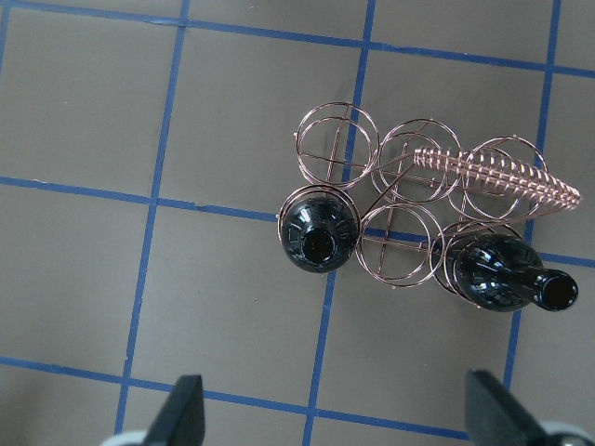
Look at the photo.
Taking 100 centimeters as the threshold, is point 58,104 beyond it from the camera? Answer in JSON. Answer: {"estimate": false}
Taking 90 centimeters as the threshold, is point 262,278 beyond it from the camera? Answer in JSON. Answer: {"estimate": false}
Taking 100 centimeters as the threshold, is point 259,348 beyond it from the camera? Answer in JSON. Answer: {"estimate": false}
